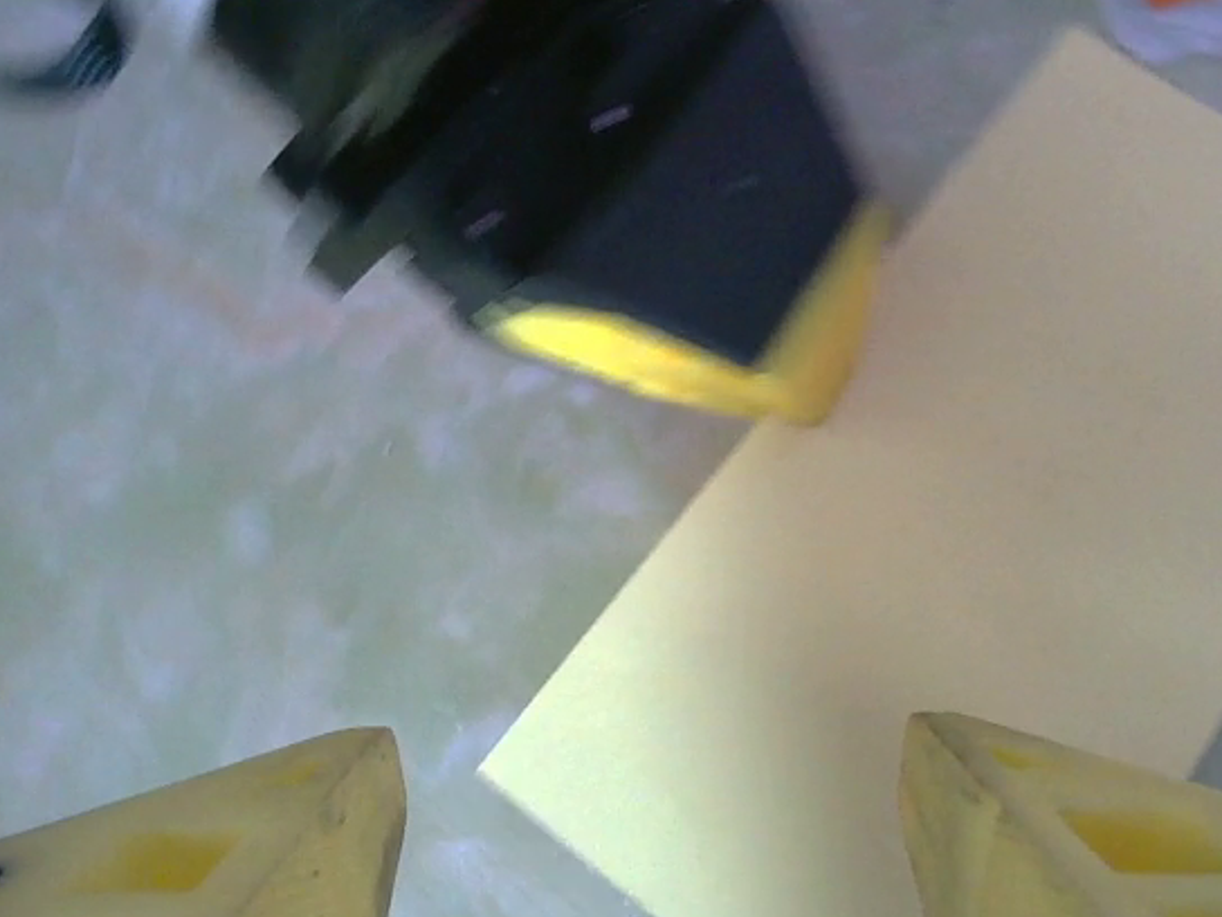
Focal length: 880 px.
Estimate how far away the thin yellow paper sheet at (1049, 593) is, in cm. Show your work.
Real size: about 8.8 cm
Opposite edges: (832, 420), (1215, 725)
Size in the image = sqrt((1215 - 832)^2 + (725 - 420)^2) = 490 px
Distance = focal length * real size / size in the image = 880 * 8.8 / 490 = 15.8 cm
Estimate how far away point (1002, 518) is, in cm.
16.4
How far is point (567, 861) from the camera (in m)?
0.17
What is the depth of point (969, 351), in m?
0.17
